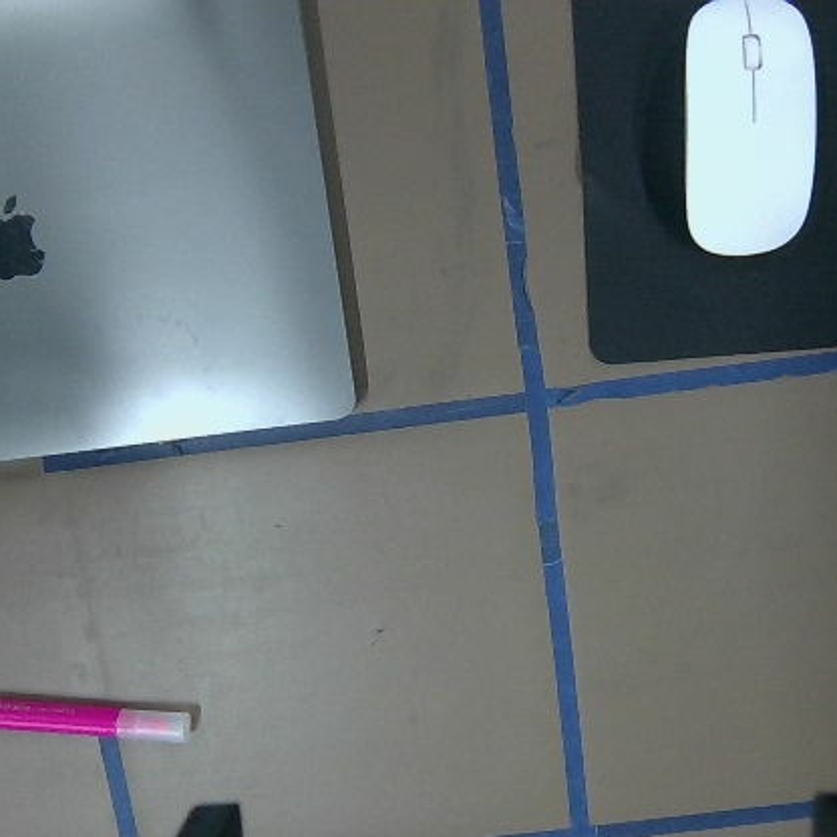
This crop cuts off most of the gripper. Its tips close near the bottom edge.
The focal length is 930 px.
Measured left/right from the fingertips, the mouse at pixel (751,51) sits 12.0 centimeters right.
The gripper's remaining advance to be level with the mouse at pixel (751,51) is 27.5 centimeters.
